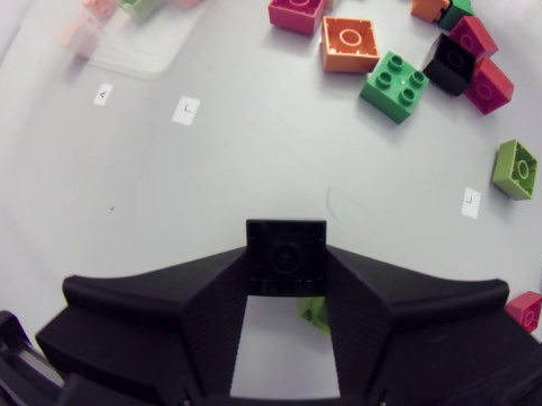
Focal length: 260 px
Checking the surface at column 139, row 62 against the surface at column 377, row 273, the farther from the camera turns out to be the surface at column 139, row 62.
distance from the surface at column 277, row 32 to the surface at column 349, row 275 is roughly 16.0 centimetres
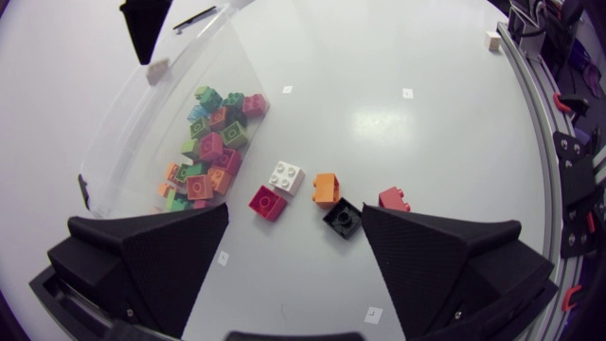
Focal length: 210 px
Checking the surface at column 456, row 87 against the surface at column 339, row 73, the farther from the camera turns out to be the surface at column 339, row 73.
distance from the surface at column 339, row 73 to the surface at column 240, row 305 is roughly 37.0 centimetres
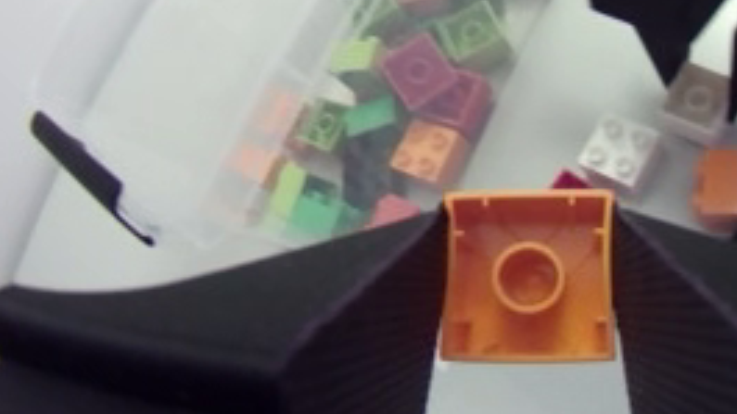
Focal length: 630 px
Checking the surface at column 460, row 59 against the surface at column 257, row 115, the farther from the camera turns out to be the surface at column 460, row 59.
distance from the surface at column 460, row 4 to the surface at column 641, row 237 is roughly 22.1 centimetres
